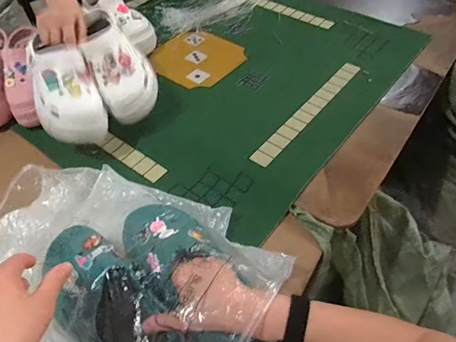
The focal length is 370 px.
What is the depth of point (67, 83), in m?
0.635
